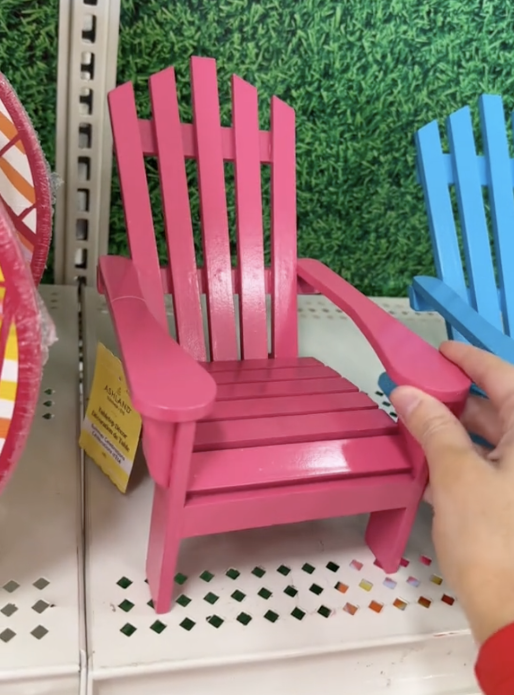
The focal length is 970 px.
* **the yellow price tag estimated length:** 7 centimetres
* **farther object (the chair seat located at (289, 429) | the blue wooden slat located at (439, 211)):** the blue wooden slat
